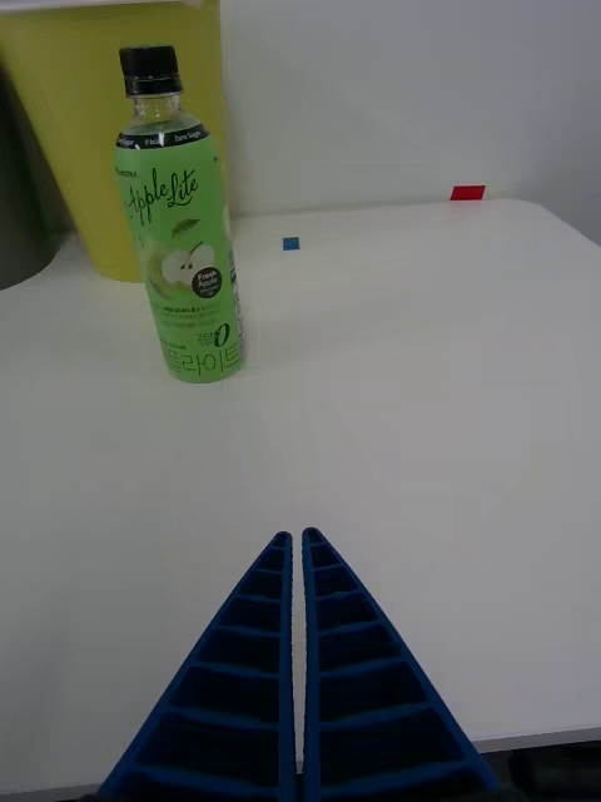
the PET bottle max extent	20.2 cm
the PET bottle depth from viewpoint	29.6 cm
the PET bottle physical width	5.9 cm
